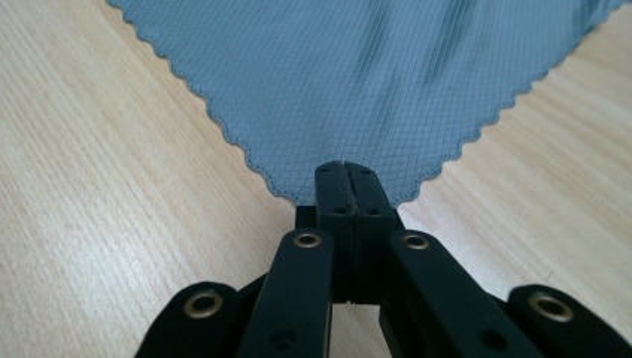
Q: Compute the norm of the vector from point (61, 134) to point (167, 166). Measure in cm. Tell me briefly.
A: Taking depth into account, point (61, 134) and point (167, 166) are 4.2 centimeters apart.
Q: Point (546, 93) — depth, in cm? Tell me briefly.
A: The camera is separated from point (546, 93) by 14.8 centimeters.
Q: Tell me how far into the scene point (167, 166) sits, measured from the camera. Measure in cm. Tell me briefly.
A: Measured from the camera, point (167, 166) is 11.8 centimeters away.
Q: Length of the straight line joining point (119, 58) and point (488, 160), in cm? Tell me briefly.
A: From point (119, 58) to point (488, 160) it is 15.8 centimeters.
Q: Distance, point (525, 106) to point (546, 93), in cm? Tell me briefly.
A: The real-world distance between point (525, 106) and point (546, 93) is approximately 1.5 centimeters.
Q: Farther one, point (61, 134) or point (525, 106)? Tell me briefly.
A: Between point (61, 134) and point (525, 106), the greater distance from the camera belongs to point (525, 106).
Q: distance from camera to point (121, 106), in cm? Tell me briefly.
A: From the lens, point (121, 106) is about 12.7 centimeters away.
Q: Given 20 centimeters, is point (119, 58) nearer the camera than that?
A: yes
